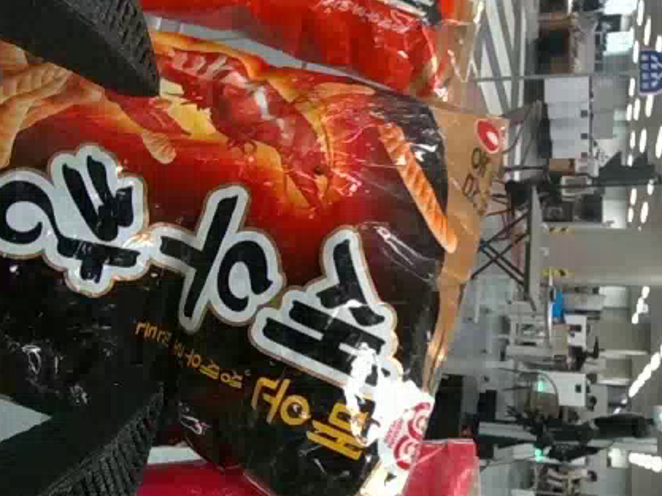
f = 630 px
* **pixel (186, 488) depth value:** 8.2 in
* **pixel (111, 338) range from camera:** 7.9 in
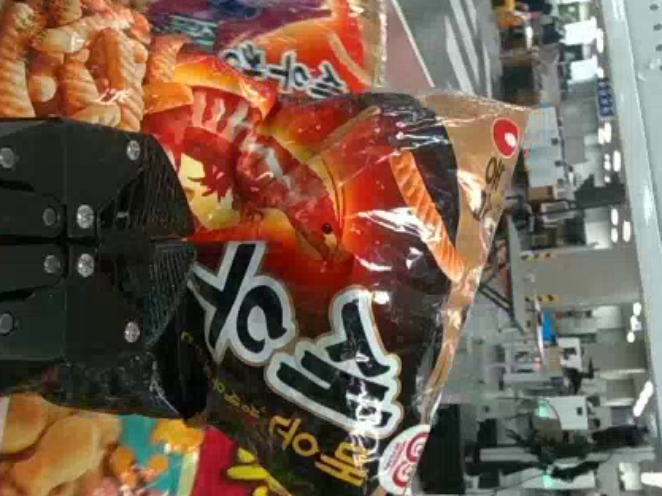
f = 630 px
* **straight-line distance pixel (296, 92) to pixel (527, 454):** 169.4 in
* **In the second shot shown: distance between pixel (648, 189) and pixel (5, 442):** 15.4 in
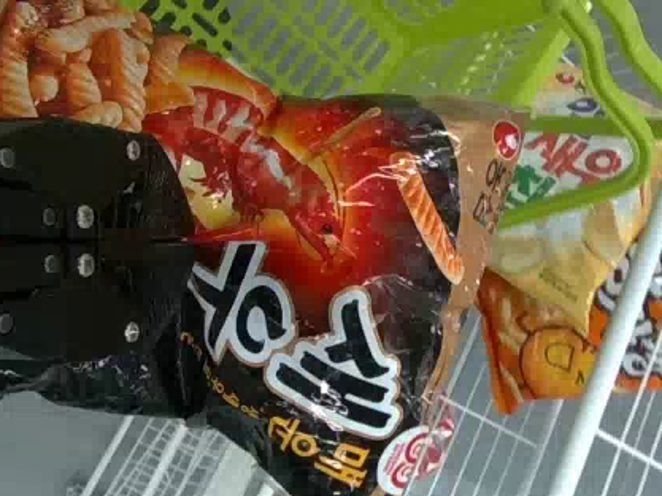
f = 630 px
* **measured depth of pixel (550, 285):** 18.3 in
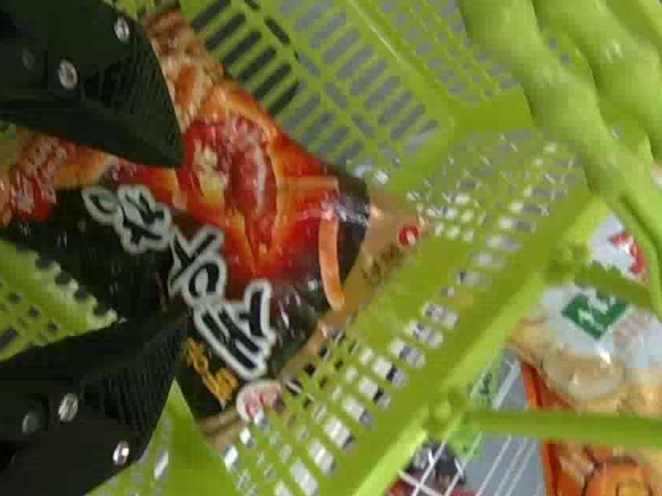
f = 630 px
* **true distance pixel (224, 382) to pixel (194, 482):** 2.0 in
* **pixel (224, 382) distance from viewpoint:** 13.0 in
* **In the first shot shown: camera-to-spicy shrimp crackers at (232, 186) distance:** 7.9 in
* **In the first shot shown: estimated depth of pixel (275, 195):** 7.8 in
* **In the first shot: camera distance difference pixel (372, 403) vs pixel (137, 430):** 2.1 in
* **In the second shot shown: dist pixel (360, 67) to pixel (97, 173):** 14.1 in
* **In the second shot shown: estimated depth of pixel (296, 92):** 17.4 in
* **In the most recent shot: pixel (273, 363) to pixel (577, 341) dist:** 7.8 in
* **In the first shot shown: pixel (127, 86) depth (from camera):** 6.2 in
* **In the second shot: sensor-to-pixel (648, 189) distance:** 14.0 in
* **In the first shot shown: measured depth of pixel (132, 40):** 5.7 in
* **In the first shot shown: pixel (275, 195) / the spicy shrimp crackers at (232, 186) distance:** 0.5 in
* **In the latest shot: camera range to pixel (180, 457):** 13.5 in
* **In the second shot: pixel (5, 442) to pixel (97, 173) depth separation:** 8.9 in
